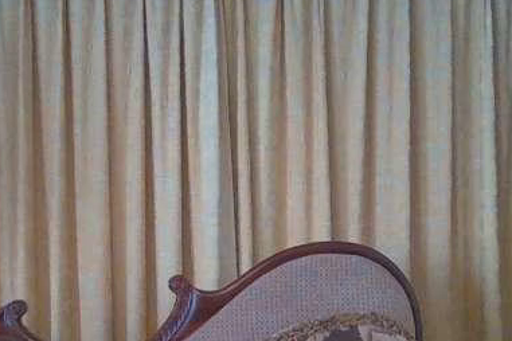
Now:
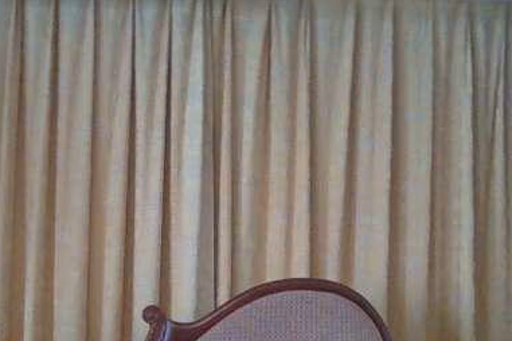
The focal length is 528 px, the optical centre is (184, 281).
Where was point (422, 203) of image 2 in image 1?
[443, 161]
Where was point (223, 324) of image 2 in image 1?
[248, 291]
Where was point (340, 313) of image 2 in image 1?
[365, 274]
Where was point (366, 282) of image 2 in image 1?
[388, 242]
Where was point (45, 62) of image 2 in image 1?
[56, 37]
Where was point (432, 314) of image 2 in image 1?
[455, 273]
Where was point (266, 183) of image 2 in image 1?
[284, 149]
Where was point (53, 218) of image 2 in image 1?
[73, 194]
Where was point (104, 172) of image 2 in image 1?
[121, 146]
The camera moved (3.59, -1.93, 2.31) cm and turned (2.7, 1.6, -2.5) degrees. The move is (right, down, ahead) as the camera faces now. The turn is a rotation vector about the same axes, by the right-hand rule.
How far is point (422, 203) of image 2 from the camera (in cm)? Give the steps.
In image 1: (443, 161)
Lens distortion: small
Corrected for the turn = (443, 161) rotated by (-2.7, -1.6, 2.5) degrees = (427, 199)
Shift in x = 427 − 422 = 5 px, too small to triangulate
Depth by eye ≈ 231.2 cm
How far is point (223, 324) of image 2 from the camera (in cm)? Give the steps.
In image 1: (248, 291)
Lens distortion: small
Corrected for the turn = (248, 291) rotated by (-2.7, -1.6, 2.5) degrees = (232, 318)
Shift in x = 232 − 223 = 9 px, too small to triangulate
Depth by eye ≈ 175.0 cm
